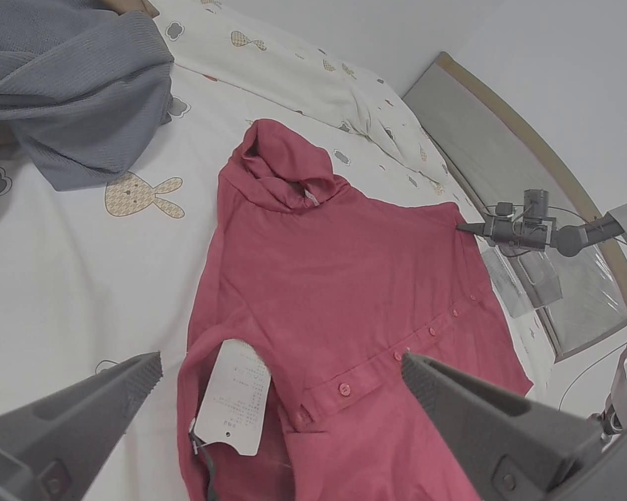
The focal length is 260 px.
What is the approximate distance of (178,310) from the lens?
0.603ft

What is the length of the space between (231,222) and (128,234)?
0.10m

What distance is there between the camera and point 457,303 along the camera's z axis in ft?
1.46

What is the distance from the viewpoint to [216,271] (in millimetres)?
212

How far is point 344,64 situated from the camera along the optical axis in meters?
0.93

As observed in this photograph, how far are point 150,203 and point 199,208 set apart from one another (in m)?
0.05

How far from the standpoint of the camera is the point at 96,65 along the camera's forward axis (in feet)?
0.44

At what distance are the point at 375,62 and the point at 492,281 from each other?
1077 millimetres

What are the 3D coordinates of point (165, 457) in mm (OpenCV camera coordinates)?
(-84, 129, 117)

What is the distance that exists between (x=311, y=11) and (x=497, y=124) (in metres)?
0.92

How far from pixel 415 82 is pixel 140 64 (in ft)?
4.99

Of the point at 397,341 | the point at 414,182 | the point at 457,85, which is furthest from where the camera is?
the point at 457,85

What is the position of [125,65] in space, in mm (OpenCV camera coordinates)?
(-161, -162, 155)

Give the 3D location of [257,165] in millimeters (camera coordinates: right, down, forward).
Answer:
(-64, -100, 285)

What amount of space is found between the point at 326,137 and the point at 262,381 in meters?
0.49

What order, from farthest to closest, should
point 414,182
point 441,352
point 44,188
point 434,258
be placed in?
point 414,182
point 434,258
point 441,352
point 44,188

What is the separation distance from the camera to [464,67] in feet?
3.72

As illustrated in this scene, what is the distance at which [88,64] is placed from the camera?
5.04 inches

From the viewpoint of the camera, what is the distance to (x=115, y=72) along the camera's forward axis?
0.15 m

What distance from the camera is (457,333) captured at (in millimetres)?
389

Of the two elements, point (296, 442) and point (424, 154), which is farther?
point (424, 154)

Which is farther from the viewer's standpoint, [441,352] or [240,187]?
[441,352]

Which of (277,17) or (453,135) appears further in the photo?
(453,135)
